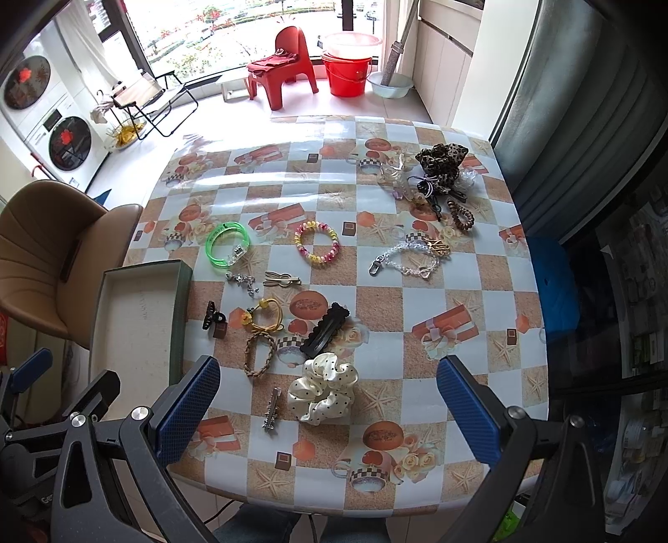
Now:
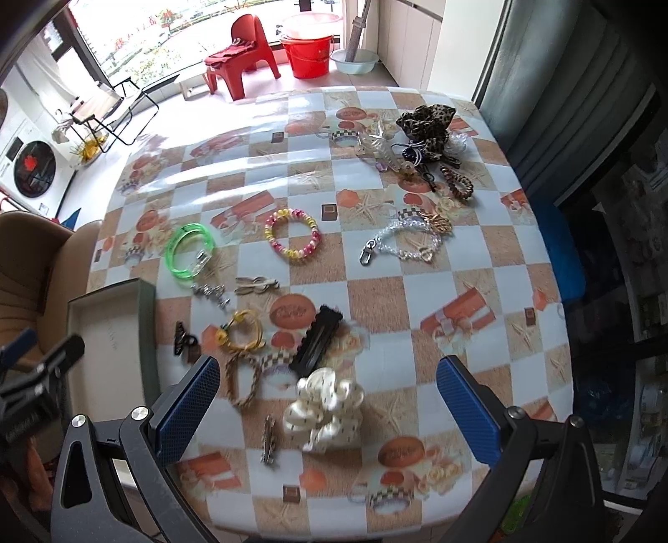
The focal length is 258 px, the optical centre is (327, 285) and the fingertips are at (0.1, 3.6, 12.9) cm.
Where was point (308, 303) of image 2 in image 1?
[322, 300]
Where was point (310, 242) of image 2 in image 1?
[330, 251]
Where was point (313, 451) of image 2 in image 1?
[309, 421]
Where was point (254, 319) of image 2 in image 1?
[277, 307]
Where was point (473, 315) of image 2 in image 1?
[458, 327]
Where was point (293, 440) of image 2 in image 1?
[294, 410]
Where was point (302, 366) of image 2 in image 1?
[310, 349]
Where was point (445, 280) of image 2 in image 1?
[438, 296]
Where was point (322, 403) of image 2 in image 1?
[323, 378]
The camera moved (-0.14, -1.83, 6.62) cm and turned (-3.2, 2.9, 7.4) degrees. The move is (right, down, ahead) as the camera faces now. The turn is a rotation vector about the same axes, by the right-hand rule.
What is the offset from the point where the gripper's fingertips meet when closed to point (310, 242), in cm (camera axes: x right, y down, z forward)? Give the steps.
Same point in image 1: (330, 251)
Lens distortion: small
With the camera's turn undone = (330, 251) rotated by (3.2, -2.9, -7.4) degrees = (312, 237)
Parallax in y = 237 - 242 = -5 px, too small to triangulate
Depth ~ 31.4 cm
Right of the camera = (x - centre x) * depth / focal length = (310 - 327) * 31.4 / 258 = -2.1 cm
Down from the camera = (y - centre y) * depth / focal length = (242 - 285) * 31.4 / 258 = -5.2 cm
From the fingertips = (right, down, depth) - fingertips = (-2.1, -5.2, 31.4) - (0.1, 3.6, 12.9) = (-2.2, -8.8, 18.5) cm
Between the fingers? no
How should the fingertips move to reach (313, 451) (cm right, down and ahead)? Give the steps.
Same point in image 1: (309, 421)
Lens distortion: too large to triangulate
Depth ~ 22.9 cm
Right of the camera ~ -1.4 cm
Down from the camera ~ 17.4 cm
From the fingertips = (right, down, depth) - fingertips = (-1.4, 17.4, 22.9) - (0.1, 3.6, 12.9) = (-1.5, 13.8, 10.0) cm
Between the fingers? no
